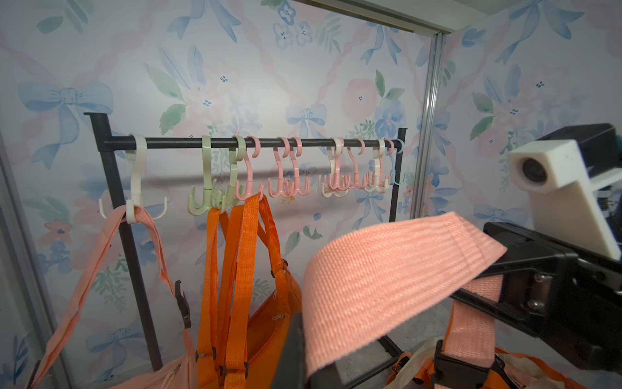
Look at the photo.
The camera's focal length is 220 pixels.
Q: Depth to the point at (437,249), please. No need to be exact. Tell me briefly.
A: About 101 mm.
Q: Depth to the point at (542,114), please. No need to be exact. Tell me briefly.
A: About 588 mm.
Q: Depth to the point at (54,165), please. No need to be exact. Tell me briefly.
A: About 458 mm.
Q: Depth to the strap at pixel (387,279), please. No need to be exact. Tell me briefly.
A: About 84 mm.
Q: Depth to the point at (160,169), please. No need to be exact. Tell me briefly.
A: About 546 mm.
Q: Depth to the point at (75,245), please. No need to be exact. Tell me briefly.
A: About 500 mm.
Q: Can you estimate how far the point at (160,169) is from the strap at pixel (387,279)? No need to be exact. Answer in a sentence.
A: That's roughly 618 mm.
